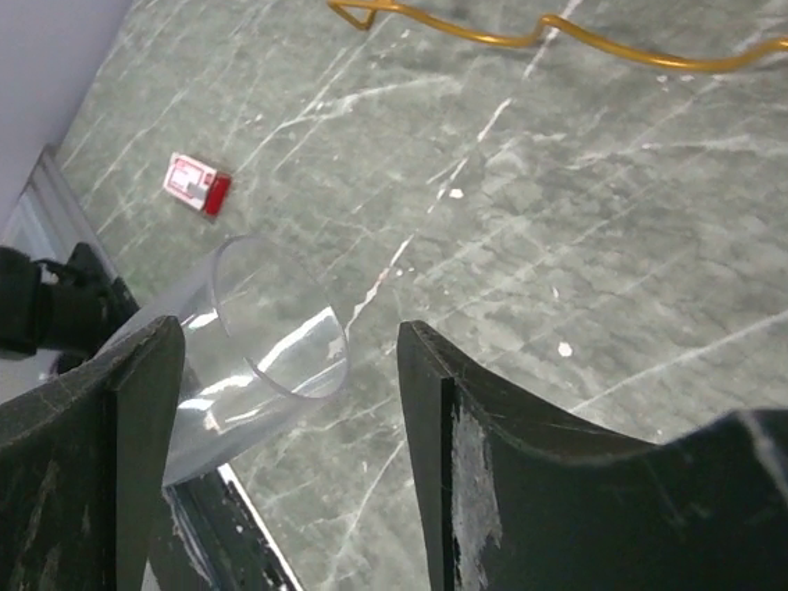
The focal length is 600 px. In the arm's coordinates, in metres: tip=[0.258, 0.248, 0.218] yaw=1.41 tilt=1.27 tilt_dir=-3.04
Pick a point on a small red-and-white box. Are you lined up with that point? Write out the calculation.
Small red-and-white box: at (193, 181)
Spot straight below the gripper: (571, 386)
Error right in the picture ≈ -0.285 m
Error up in the picture ≈ 0.186 m
Picture right, in the arm's axes = (cos(yaw), sin(yaw)) = (cos(1.41), sin(1.41)) = (0.160, 0.987)
Picture up, in the arm's axes = (-sin(yaw), cos(yaw)) = (-0.987, 0.160)
Move = error right · picture right + error up · picture up = -0.285 · (0.160, 0.987) + 0.186 · (-0.987, 0.160) = (-0.229, -0.252) m
Goal = tip + move = (0.258, 0.248) + (-0.229, -0.252) = (0.029, -0.004) m
Distance to move = √((-0.229)² + (-0.252)²) = 0.341 m
Lined up (within 0.02 m)? 0.341 ≥ 0.02, so no
